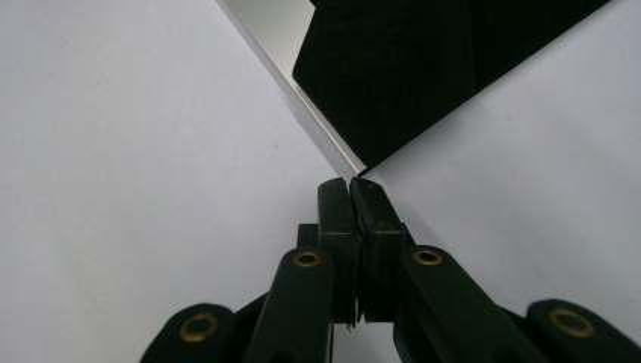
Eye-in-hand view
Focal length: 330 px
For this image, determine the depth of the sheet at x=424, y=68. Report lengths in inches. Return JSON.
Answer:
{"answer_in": 5.1}
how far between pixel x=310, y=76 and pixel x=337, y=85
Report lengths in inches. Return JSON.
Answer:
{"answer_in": 0.5}
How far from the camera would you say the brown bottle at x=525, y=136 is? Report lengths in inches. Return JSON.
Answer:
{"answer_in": null}
